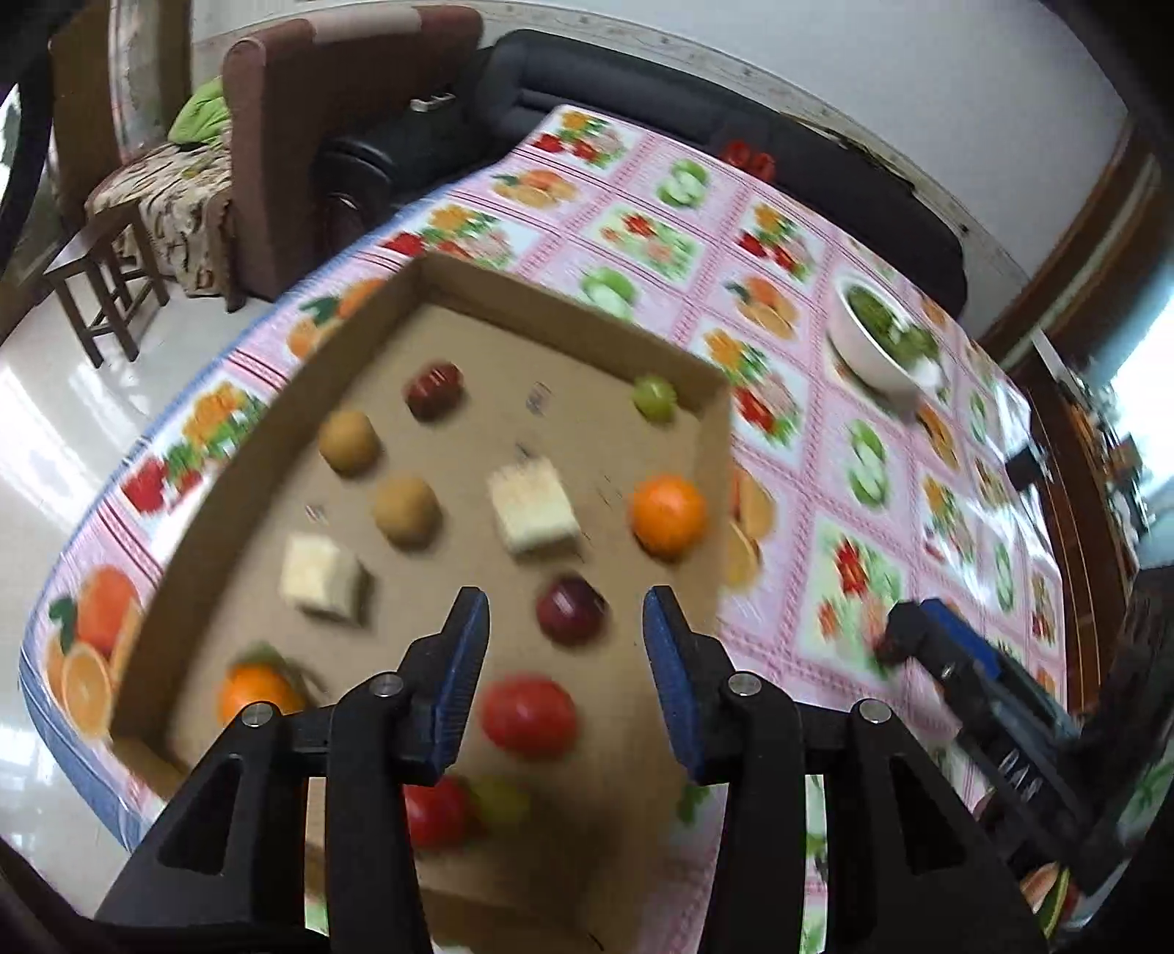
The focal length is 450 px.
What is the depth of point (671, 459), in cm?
25.1
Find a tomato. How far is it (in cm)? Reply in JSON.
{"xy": [530, 716], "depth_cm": 14.1}
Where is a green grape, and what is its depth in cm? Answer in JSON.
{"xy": [654, 397], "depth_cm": 25.5}
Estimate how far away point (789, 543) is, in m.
0.249
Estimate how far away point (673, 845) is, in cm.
15.1
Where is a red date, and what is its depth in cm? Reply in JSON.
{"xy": [435, 390], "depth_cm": 21.3}
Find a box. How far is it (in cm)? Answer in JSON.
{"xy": [573, 335], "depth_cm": 25.9}
